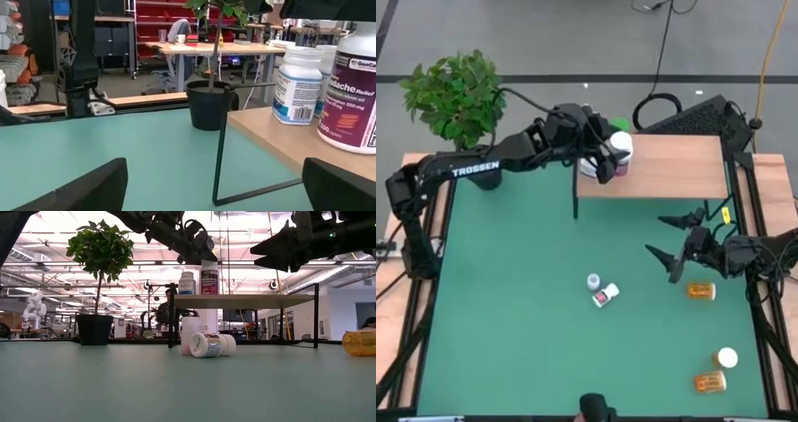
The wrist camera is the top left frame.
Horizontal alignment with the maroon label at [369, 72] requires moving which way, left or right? Right
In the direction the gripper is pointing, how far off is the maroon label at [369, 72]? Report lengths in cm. 12.9 centimetres
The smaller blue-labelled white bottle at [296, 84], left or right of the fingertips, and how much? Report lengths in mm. Right: 103 millimetres
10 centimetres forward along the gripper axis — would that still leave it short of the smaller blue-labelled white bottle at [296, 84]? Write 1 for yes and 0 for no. 1
